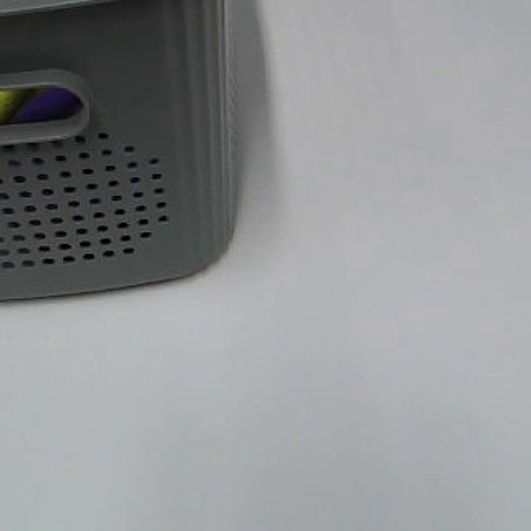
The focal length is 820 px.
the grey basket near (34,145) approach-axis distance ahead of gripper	0.235 m.
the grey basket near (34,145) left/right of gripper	Left.
